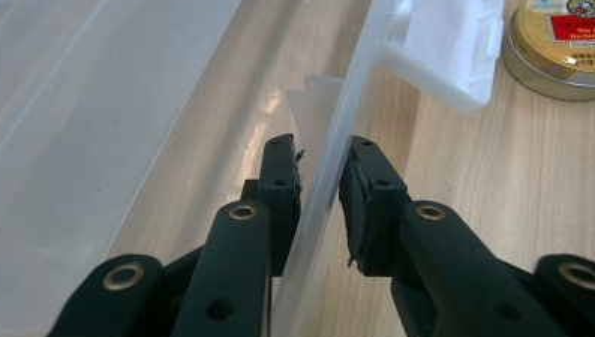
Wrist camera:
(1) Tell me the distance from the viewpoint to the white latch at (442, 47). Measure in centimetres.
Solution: 11.0
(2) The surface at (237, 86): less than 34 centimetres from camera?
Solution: yes
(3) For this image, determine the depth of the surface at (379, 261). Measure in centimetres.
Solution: 8.5
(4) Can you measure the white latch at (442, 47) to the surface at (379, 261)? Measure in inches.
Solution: 3.0
